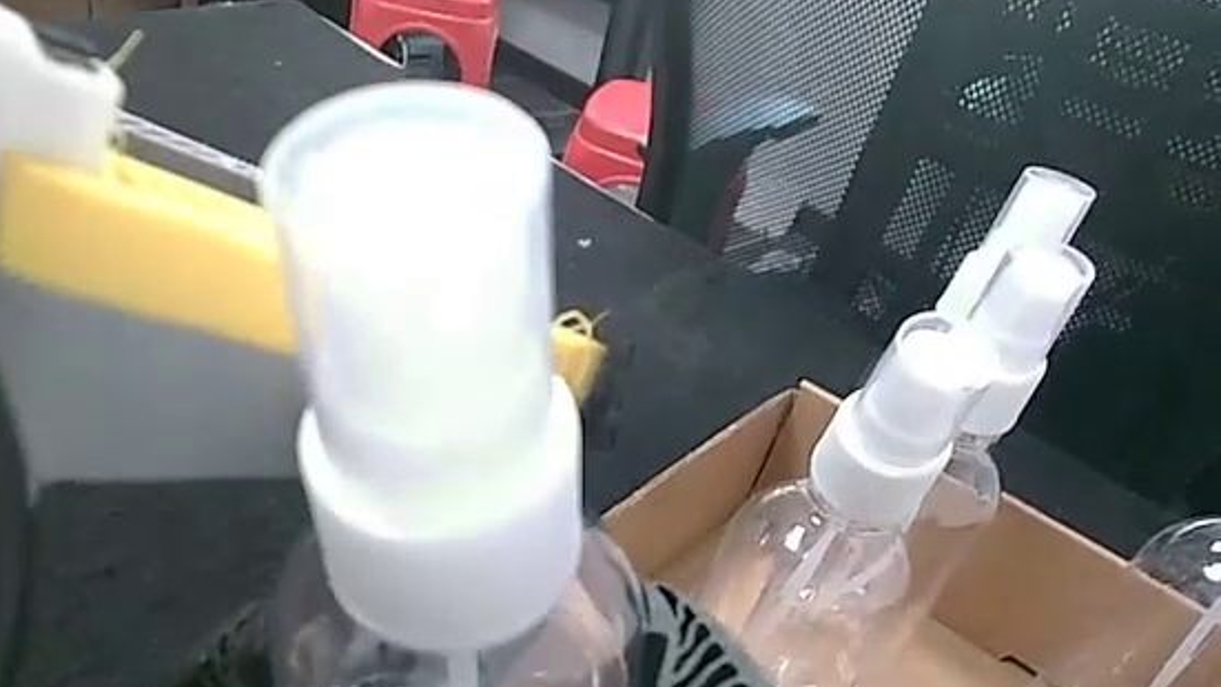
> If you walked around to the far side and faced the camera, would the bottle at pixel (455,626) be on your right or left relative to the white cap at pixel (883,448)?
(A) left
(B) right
(B)
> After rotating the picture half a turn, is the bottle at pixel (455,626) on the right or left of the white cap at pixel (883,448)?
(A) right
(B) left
(A)
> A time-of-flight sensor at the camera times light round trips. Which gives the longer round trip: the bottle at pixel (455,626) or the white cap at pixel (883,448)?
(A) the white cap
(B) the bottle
(A)
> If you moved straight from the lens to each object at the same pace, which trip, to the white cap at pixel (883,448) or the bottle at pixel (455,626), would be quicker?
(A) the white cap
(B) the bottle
(B)
